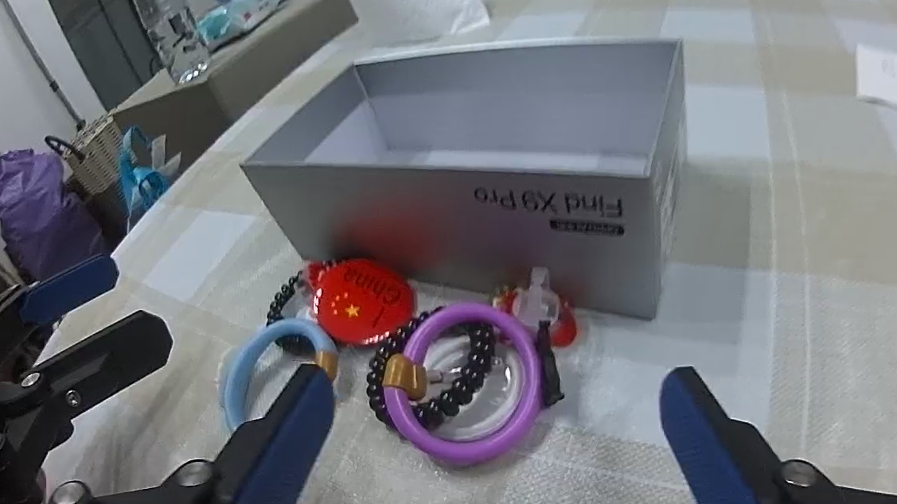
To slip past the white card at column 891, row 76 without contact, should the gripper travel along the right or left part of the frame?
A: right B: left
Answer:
B: left
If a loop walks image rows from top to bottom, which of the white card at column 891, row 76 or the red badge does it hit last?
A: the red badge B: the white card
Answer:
A: the red badge
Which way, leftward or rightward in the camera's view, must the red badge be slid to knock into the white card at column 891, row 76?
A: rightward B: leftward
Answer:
A: rightward
